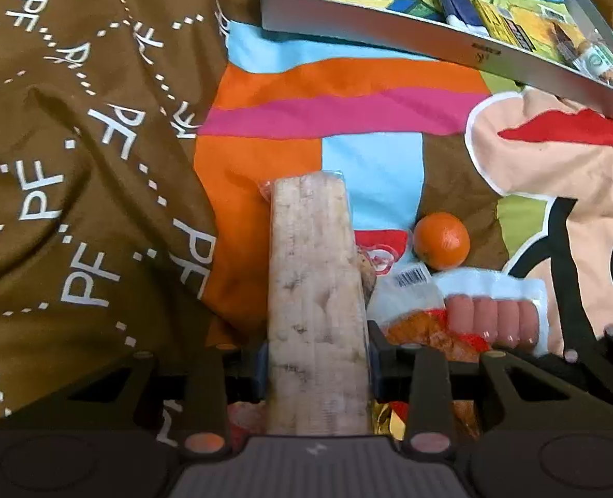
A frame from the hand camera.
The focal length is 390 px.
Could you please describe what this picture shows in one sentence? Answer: A black gripper is holding a long, pale, clear-wrapped block above a colourful patterned cloth, with a round orange fruit, a pack of sausage-like items and other packages nearby, and part of a grey tray at the top.
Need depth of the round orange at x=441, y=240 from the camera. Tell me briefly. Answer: Depth: 21.1 centimeters.
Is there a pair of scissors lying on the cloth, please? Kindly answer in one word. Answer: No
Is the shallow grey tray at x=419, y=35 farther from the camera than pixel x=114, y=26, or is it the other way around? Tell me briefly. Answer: The shallow grey tray at x=419, y=35 is deeper.
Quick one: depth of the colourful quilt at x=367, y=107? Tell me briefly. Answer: The colourful quilt at x=367, y=107 sits about 23.3 centimeters away.
